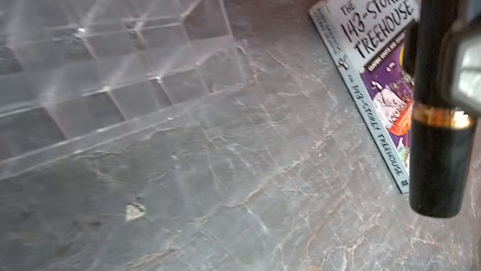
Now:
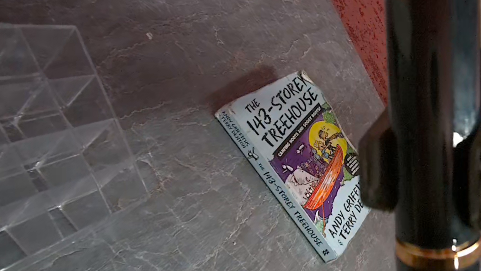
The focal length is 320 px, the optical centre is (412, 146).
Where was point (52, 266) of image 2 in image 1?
[151, 139]
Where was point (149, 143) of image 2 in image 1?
[244, 28]
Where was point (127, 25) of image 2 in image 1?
out of view
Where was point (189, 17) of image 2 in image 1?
out of view
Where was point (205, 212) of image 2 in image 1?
[294, 115]
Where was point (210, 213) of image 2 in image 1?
[299, 117]
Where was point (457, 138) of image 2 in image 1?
moved
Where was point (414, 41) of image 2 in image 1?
moved
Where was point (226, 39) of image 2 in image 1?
out of view
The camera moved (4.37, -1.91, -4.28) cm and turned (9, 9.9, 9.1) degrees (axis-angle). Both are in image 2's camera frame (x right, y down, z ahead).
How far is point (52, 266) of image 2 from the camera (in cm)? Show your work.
Same point in image 1: (151, 139)
Lens distortion: small, but non-square pixels can throw off triangulation
Depth by eye ≈ 18.8 cm
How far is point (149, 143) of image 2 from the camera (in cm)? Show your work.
Same point in image 1: (244, 28)
Lens distortion: small, but non-square pixels can throw off triangulation
Depth by eye ≈ 26.2 cm
